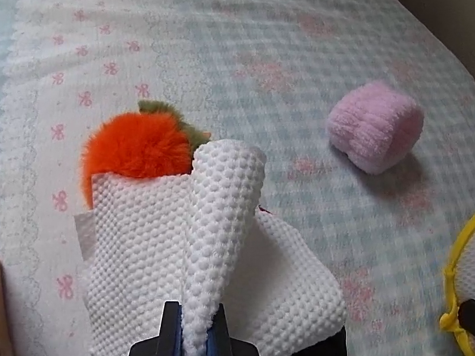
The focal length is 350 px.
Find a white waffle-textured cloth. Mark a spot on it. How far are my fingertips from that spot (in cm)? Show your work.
Where the fingertips would meet: at (193, 315), depth ≈ 13.1 cm
White waffle-textured cloth: at (192, 239), depth ≈ 12.2 cm
Forward = object depth − fingertip depth = 12.2 − 13.1 = -0.9 cm
Right of the fingertips ≈ -0.1 cm
Down from the fingertips ≈ -2.9 cm
Total distance = √(forward² + right² + down²) = √((-0.9)² + (-0.1)² + (-2.9)²) = 3.0 cm
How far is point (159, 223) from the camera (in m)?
0.155
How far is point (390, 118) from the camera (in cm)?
20.7
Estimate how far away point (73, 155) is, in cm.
24.6
